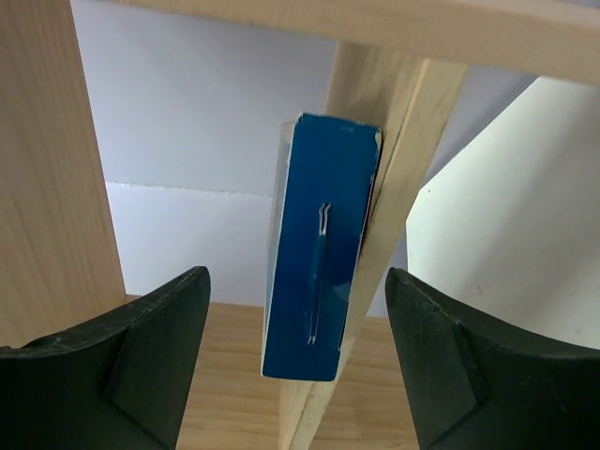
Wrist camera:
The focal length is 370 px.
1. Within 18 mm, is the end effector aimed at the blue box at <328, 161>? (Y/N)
N
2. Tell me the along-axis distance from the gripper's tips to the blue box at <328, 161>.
It's 21 mm.
